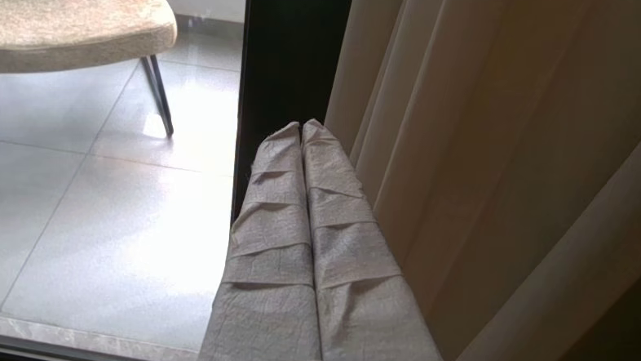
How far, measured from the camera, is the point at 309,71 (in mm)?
554

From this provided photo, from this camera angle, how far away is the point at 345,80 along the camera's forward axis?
1.674 feet

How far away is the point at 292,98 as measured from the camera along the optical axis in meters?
0.578

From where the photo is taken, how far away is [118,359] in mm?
1129

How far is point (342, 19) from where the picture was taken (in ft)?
1.677

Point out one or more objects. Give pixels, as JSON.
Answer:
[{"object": "curtains", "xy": [549, 139]}]

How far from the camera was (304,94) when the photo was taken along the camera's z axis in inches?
22.55

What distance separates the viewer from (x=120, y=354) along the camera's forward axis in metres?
1.138

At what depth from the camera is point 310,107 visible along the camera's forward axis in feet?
1.911
